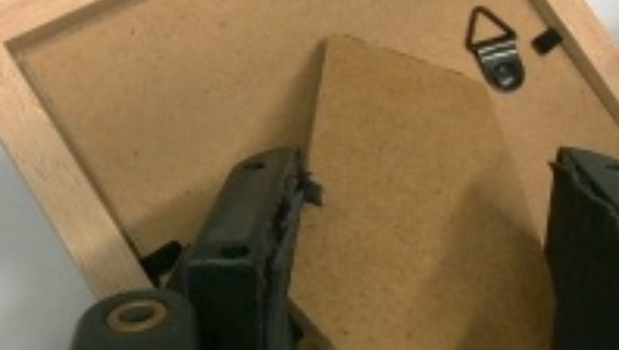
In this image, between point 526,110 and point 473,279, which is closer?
point 473,279

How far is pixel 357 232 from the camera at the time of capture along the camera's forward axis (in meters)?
0.089

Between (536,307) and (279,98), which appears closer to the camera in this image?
(536,307)

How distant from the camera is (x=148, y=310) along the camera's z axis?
0.072 meters

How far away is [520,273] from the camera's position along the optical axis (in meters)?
0.092

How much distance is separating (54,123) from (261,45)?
0.128 ft

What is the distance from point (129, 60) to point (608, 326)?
0.288 feet

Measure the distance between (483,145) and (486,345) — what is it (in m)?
0.037

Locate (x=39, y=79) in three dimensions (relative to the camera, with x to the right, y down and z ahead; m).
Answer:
(-0.044, -0.016, 0.115)

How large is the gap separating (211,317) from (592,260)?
0.045 meters

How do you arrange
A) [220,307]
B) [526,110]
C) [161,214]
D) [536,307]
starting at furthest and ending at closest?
[526,110], [161,214], [536,307], [220,307]

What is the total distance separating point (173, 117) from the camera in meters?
0.120

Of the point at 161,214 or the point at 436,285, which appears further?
the point at 161,214

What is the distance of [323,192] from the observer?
0.304ft

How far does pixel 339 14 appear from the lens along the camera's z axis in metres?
0.135

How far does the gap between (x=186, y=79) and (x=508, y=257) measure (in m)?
0.064

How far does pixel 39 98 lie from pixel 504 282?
0.078m

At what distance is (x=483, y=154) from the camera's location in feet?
0.352

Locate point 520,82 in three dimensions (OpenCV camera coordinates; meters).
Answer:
(0.045, -0.019, 0.140)

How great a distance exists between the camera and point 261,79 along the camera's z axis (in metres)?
0.126

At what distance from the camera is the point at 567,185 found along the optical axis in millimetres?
88

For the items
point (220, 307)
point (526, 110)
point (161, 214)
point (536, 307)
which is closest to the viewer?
point (220, 307)

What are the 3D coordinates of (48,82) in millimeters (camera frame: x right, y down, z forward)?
(-43, -15, 115)
